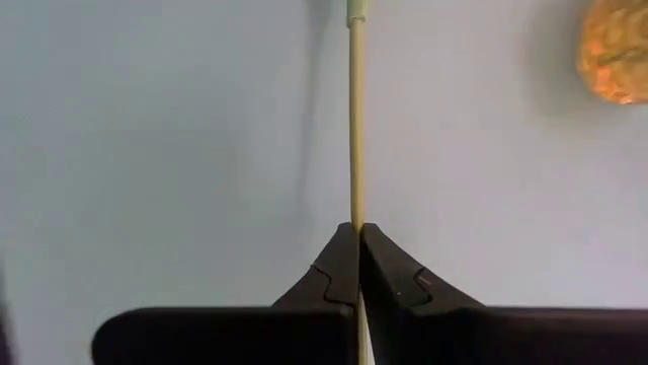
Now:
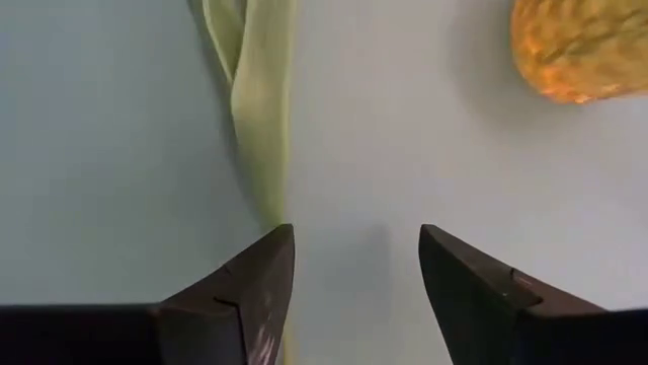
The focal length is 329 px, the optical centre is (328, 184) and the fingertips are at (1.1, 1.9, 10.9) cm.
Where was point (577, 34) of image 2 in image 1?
[636, 45]
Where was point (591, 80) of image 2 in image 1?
[639, 85]
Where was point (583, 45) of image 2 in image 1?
[640, 55]
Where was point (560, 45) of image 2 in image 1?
[620, 51]
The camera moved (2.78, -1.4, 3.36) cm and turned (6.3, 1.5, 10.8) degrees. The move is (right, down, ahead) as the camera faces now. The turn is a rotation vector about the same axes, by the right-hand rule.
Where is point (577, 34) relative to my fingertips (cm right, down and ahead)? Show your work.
Match in image 1: (636, 45)
Lens distortion: small
Corrected for the turn = (636, 45) rotated by (-6.3, -1.5, -10.8) degrees = (581, 38)
Parallax in x = 581 - 577 = 4 px, too small to triangulate
Depth ≈ 11.7 cm
Right of the camera ≈ 9.0 cm
Down from the camera ≈ -5.4 cm
Offset = (right, down, depth) - fingertips = (9.0, -5.4, 11.7) - (1.1, 1.9, 10.9) = (7.9, -7.3, 0.8) cm
Would closing now pinch that exact spot? no
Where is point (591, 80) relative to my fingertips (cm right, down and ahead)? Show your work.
Match in image 1: (639, 85)
Lens distortion: small
Corrected for the turn = (639, 85) rotated by (-6.3, -1.5, -10.8) degrees = (594, 73)
Parallax in y = 73 - 80 = -7 px, too small to triangulate
Depth ≈ 12.3 cm
Right of the camera ≈ 10.0 cm
Down from the camera ≈ -3.9 cm
Offset = (right, down, depth) - fingertips = (10.0, -3.9, 12.3) - (1.1, 1.9, 10.9) = (8.9, -5.8, 1.4) cm
Would closing now pinch that exact spot? no
